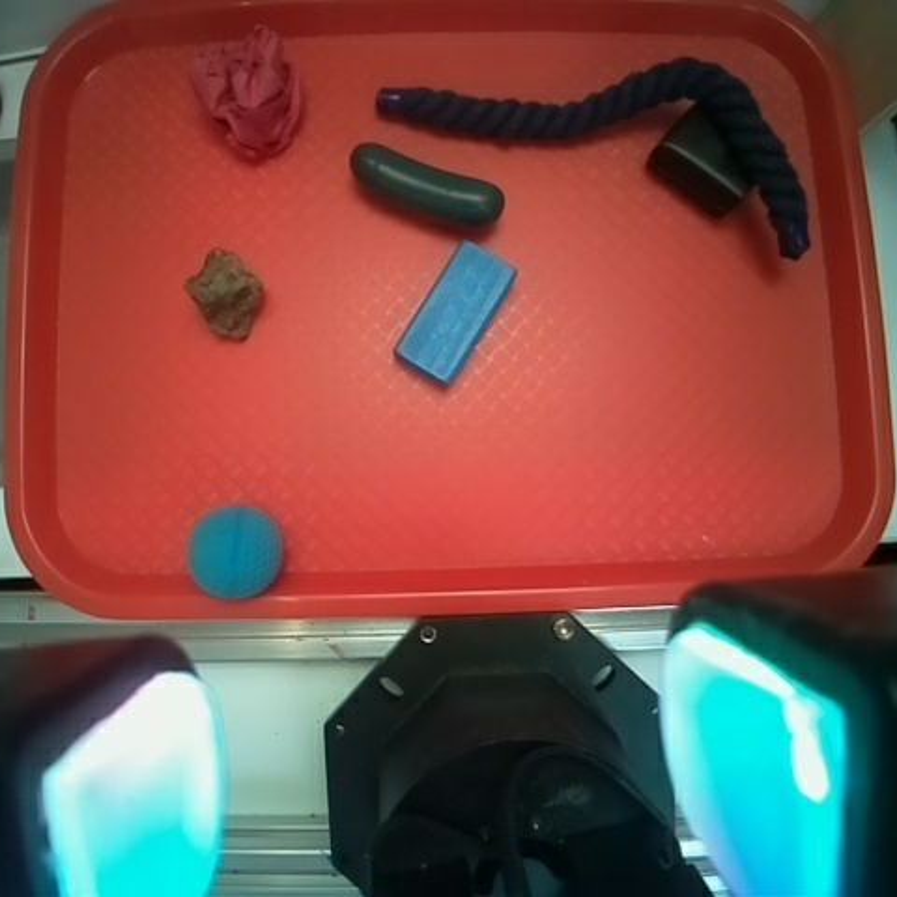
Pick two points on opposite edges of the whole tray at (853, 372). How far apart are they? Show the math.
True span: about 40.6 cm
Edges: (10, 310), (879, 310)
Span in the image = 879 - 10 = 869 px
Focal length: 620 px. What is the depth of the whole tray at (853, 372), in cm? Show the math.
Distance from the camera = focal length * true span / span in the image = 620 * 40.6 / 869 = 29.0 cm
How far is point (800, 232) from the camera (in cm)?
27.5
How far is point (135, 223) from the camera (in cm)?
29.0
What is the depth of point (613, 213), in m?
0.30
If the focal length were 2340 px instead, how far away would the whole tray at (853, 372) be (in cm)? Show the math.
Distance from the camera = focal length * true span / span in the image = 2340 * 40.6 / 869 = 109.3 cm
